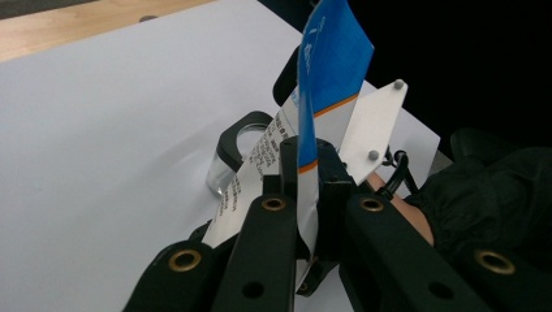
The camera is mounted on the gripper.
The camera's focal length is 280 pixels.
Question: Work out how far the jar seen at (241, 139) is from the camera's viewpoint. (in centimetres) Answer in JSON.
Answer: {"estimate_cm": 28.1}

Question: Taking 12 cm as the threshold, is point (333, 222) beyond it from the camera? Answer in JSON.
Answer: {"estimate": false}

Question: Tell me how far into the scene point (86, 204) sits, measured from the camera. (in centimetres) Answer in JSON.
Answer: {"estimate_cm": 26.5}

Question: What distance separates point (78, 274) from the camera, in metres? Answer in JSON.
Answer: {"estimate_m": 0.232}

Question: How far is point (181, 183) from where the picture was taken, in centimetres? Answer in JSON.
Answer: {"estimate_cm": 31.0}

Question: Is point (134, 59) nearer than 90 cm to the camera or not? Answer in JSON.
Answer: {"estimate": true}

